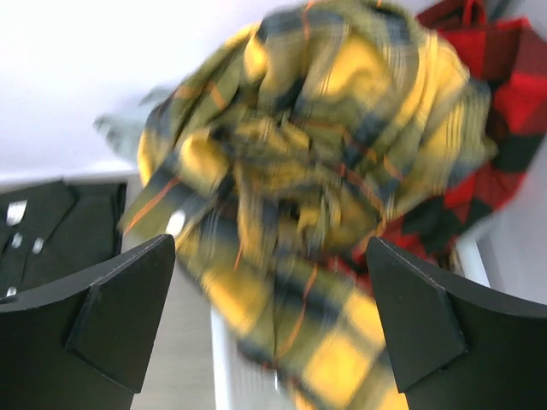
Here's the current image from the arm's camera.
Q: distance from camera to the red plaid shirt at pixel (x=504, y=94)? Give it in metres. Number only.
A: 0.236
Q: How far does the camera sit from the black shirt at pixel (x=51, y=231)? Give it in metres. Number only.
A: 0.474
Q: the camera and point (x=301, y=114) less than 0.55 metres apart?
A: yes
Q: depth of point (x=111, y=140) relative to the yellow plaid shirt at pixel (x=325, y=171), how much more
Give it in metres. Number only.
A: 0.094
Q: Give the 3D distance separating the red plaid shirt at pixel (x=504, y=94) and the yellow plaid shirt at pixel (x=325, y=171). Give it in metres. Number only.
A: 0.138
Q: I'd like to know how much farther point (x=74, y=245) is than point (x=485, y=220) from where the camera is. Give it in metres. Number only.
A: 0.162
